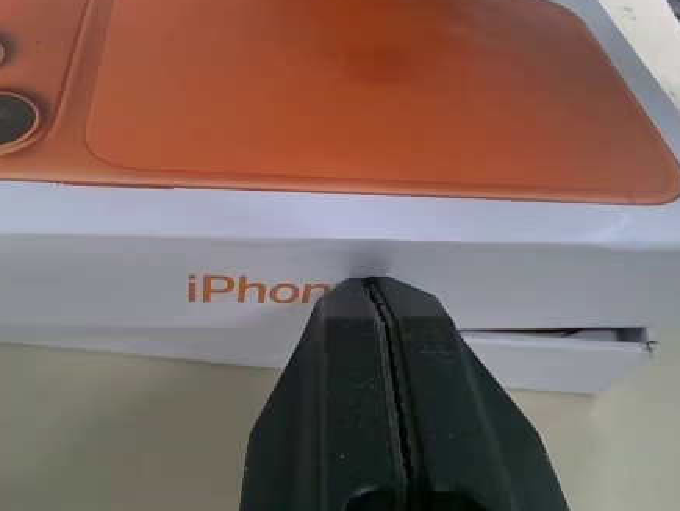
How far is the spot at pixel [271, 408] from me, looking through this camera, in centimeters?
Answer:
6.9cm
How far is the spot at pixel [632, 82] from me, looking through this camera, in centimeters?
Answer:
13.9cm
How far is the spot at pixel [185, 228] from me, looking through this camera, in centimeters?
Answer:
9.0cm
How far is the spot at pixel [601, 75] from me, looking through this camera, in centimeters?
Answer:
13.9cm
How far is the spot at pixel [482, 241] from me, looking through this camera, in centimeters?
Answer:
9.6cm
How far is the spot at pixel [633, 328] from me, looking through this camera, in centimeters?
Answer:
12.3cm
